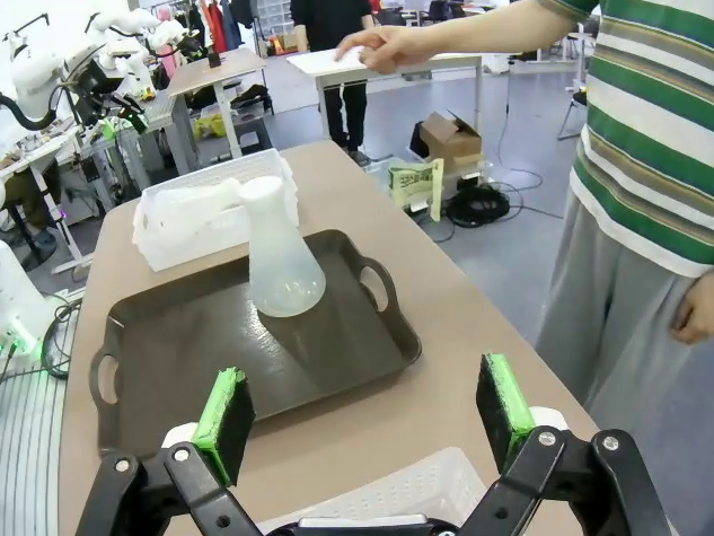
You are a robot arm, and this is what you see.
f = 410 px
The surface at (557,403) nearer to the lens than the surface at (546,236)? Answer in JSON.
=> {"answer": true}
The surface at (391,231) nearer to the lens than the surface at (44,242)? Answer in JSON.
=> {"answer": true}
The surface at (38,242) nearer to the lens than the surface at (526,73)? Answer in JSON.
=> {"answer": true}
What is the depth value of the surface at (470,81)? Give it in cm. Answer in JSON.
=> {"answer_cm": 442}
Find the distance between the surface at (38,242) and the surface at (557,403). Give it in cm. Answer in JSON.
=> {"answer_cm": 356}
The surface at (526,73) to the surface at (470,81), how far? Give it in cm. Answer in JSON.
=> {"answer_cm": 86}
